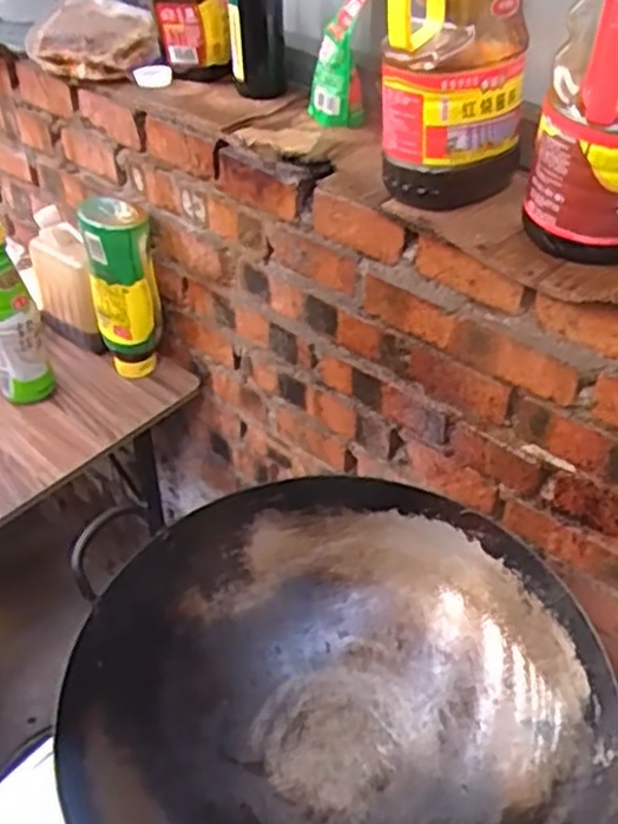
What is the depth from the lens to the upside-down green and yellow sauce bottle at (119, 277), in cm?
102.3
